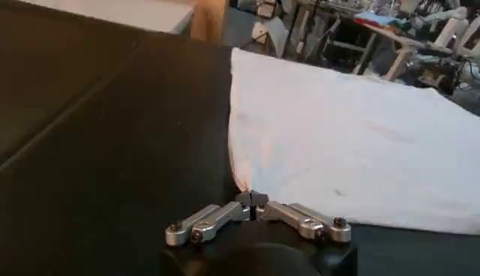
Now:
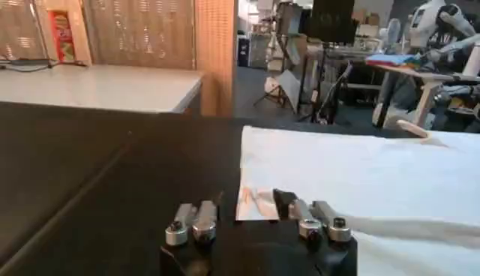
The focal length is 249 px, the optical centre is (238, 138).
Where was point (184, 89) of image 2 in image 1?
[178, 14]
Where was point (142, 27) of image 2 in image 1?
out of view
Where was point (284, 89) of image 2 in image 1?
[271, 37]
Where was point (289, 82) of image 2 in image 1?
[278, 31]
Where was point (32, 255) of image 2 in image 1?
[81, 111]
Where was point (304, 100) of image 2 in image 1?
[289, 51]
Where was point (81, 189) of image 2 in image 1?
[103, 78]
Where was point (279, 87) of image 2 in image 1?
[266, 34]
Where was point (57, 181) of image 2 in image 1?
[81, 71]
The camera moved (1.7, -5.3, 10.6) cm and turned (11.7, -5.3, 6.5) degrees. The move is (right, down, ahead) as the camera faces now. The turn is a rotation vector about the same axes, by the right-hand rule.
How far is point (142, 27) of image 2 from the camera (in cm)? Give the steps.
Match in image 1: out of view, so can't triangulate
Depth ≈ 119.9 cm
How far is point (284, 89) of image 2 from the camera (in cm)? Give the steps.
Match in image 1: (271, 37)
Lens distortion: small
Corrected for the turn = (271, 37) rotated by (-11.7, 5.3, -6.5) degrees = (284, 87)
Shift in y = 87 − 89 = -2 px, too small to triangulate
Depth ≈ 339.6 cm
